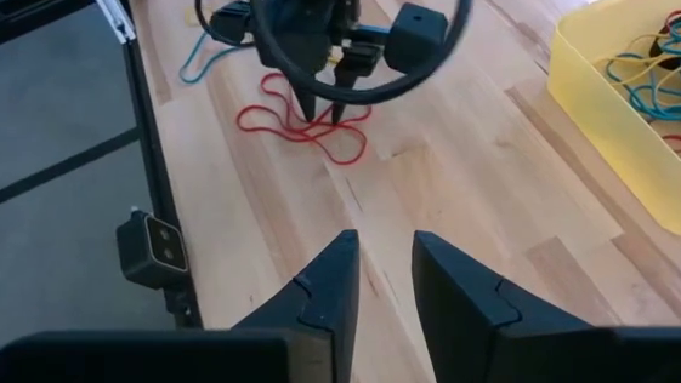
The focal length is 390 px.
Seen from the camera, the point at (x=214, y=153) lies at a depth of 15 inches.
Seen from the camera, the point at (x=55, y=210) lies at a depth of 57 inches.
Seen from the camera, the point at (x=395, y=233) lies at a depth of 13 inches.
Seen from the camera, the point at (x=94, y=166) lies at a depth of 59 inches.
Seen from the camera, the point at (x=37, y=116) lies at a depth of 66 inches.
